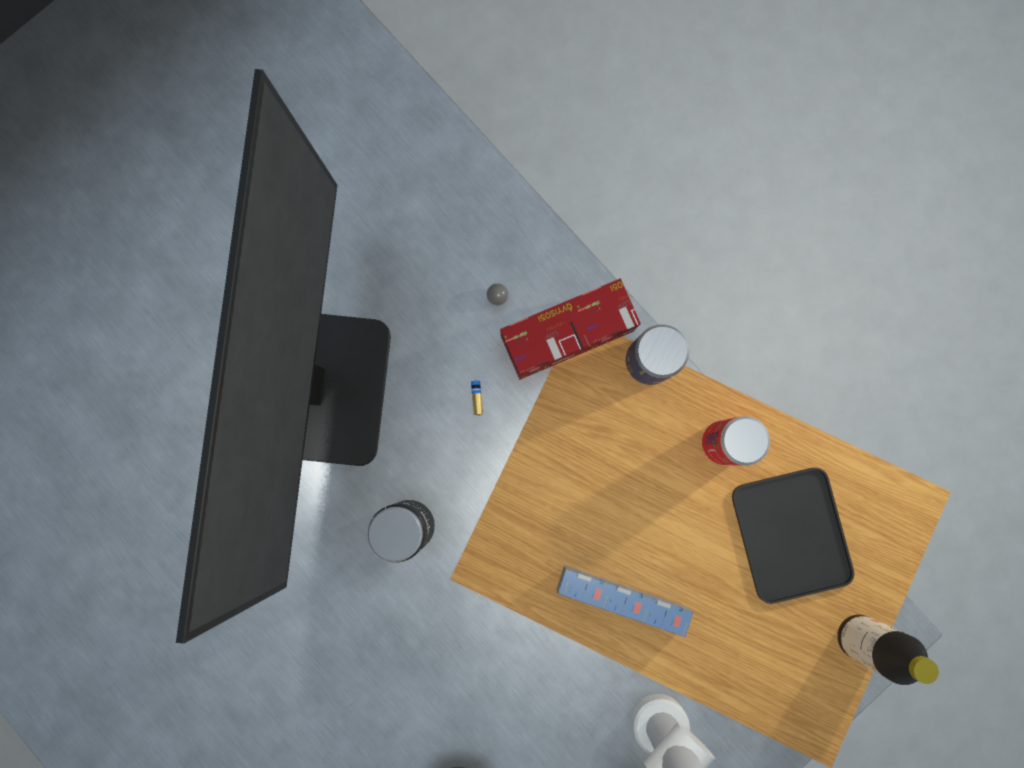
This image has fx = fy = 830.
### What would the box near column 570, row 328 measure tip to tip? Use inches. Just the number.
7.4

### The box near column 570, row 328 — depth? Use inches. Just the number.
46.0

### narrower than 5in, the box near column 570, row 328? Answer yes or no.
Yes.

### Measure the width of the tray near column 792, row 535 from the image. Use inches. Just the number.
5.7

